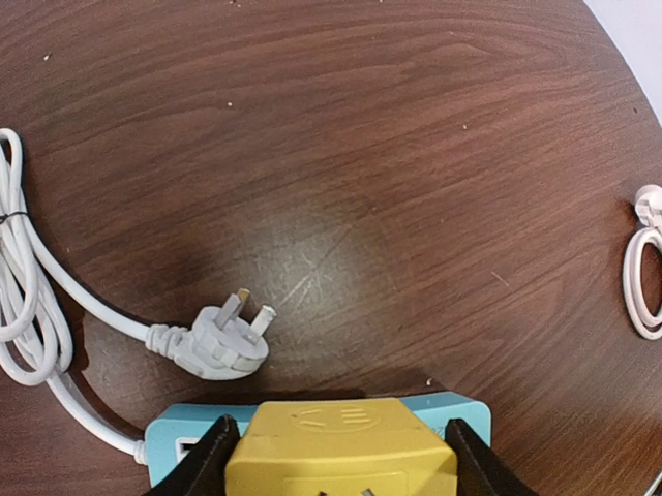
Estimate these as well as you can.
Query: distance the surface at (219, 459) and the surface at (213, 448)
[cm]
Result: 0.4 cm
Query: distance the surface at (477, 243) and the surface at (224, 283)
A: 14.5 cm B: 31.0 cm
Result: A
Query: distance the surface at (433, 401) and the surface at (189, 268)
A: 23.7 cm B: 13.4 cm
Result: B
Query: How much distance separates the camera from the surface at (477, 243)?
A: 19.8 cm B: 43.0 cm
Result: A
